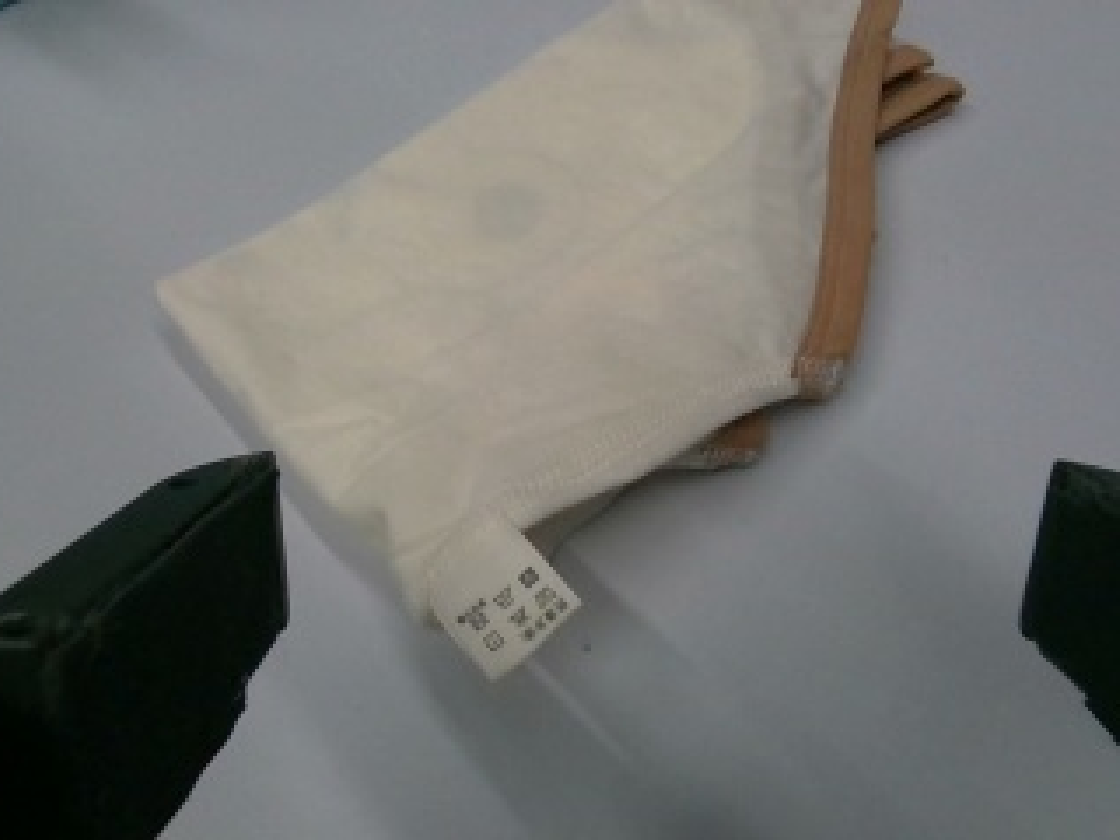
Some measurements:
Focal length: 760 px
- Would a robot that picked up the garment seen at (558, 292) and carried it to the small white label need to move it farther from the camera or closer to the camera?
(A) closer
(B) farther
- A
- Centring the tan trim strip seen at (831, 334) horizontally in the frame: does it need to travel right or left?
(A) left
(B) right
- A
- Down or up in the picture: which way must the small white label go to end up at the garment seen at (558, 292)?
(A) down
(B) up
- B
